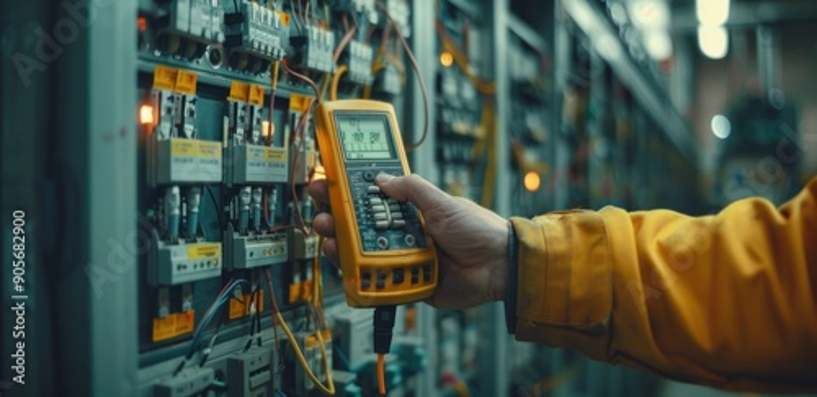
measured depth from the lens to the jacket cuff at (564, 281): 91.3 cm
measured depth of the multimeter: 88.4 cm
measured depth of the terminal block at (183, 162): 81.8 cm
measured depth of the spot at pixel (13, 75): 75.5 cm
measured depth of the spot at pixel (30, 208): 74.7 cm
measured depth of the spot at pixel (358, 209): 88.1 cm
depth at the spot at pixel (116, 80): 75.7 cm
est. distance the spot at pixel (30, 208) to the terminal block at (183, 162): 13.2 cm
